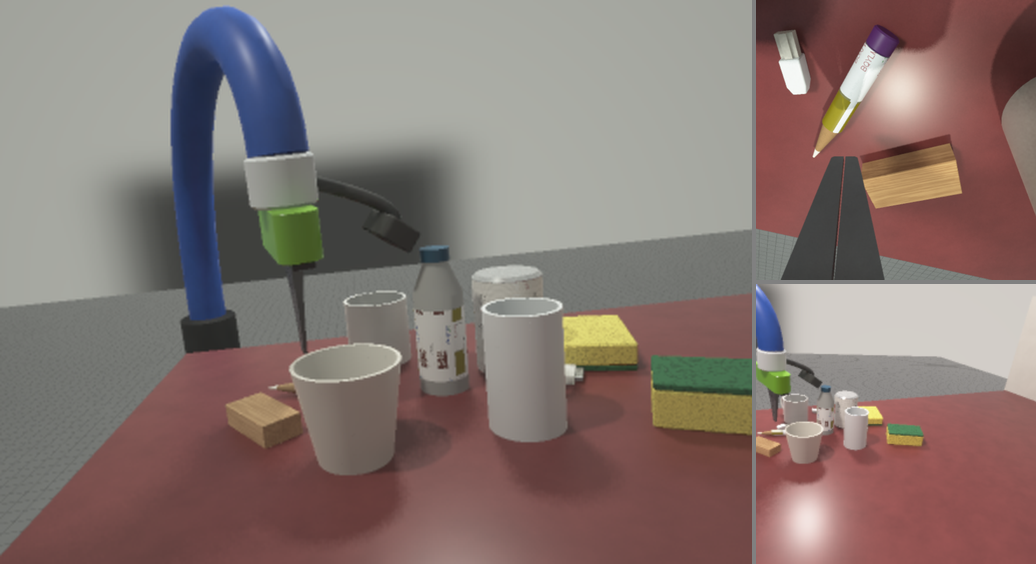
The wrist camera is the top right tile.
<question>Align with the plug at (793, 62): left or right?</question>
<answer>left</answer>
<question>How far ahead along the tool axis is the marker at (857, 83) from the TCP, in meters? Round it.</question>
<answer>0.03 m</answer>
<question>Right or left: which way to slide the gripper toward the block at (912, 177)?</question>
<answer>right</answer>
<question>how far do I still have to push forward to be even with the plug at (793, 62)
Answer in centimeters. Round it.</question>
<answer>4 cm</answer>
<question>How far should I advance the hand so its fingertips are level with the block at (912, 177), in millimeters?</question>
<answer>26 mm</answer>
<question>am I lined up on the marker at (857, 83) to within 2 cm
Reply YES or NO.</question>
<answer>NO</answer>
